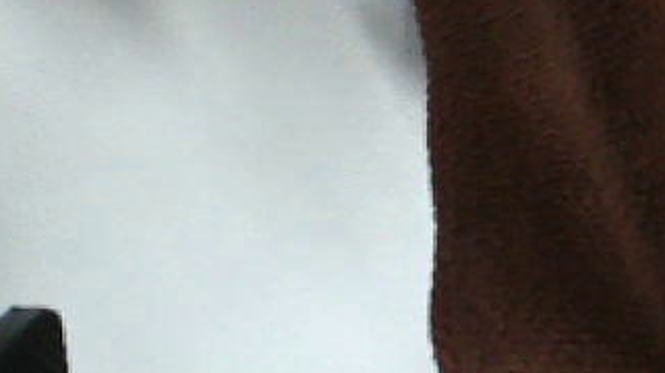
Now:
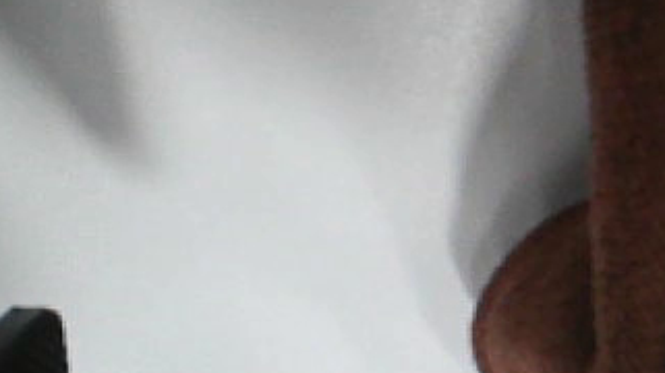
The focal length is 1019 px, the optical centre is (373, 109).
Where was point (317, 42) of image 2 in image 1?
[232, 41]
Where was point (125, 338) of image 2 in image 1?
[96, 308]
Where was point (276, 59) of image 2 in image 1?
[202, 57]
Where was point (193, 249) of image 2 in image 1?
[148, 223]
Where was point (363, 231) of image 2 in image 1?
[282, 197]
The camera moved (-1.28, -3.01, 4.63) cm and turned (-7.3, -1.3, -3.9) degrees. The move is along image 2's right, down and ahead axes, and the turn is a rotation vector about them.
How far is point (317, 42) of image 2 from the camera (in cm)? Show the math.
Match in image 1: (232, 41)
Lens distortion: small
Corrected for the turn = (232, 41) rotated by (7.3, 1.3, 3.9) degrees = (263, -100)
Disparity in y = -100 - 42 = -142 px
Pixels from centre = -100 - 109 = -209 px
Depth = (focal length * move down - pixels from centre * move ahead) / disparity = (1019 * (-3.01) - (-209) * 4.63) / (-142) = (-3067.19 - (-967.67)) / (-142) = -2099.52 / (-142) = 14.8 cm
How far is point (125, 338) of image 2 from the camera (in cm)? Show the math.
Match in image 1: (96, 308)
Lens distortion: small
Corrected for the turn = (96, 308) rotated by (7.3, 1.3, 3.9) degrees = (116, 157)
Disparity in y = 157 - 338 = -181 px
Pixels from centre = 157 - 109 = 48 px
Depth = (focal length * move down - pixels from centre * move ahead) / disparity = (1019 * (-3.01) - 48 * 4.63) / (-181) = (-3067.19 - 222.24) / (-181) = -3289.43 / (-181) = 18.2 cm
